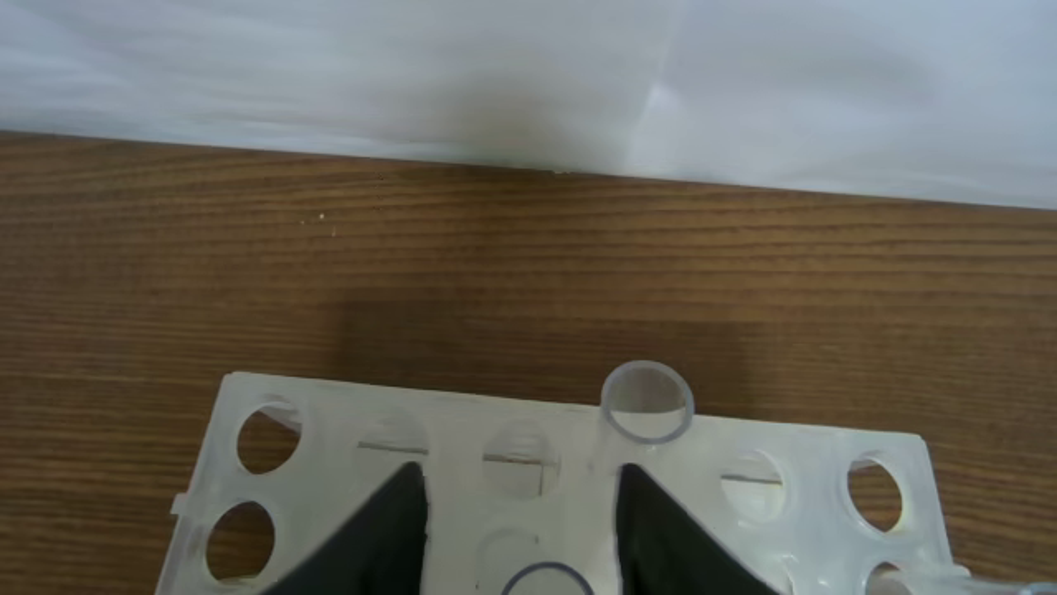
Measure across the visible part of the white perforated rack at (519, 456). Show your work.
Physical size ≈ 18.4 cm
Opposite edges: (190, 484), (933, 484)
Size in pixels = 933 - 190 = 743 px
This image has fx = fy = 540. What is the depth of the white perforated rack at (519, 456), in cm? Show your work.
Distance from the camera = focal length · physical size / size in pixels = 540 · 18.4 / 743 = 13.4 cm
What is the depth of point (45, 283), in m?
0.241
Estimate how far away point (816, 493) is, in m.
0.129
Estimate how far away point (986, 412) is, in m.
0.231
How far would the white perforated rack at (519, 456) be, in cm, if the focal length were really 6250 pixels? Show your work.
Distance from the camera = focal length · physical size / size in pixels = 6250 · 18.4 / 743 = 154.8 cm
